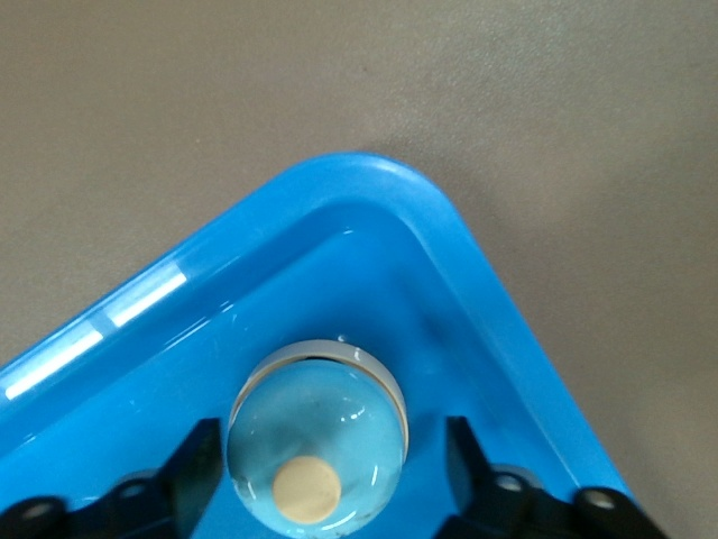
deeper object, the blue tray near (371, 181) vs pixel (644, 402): pixel (644, 402)
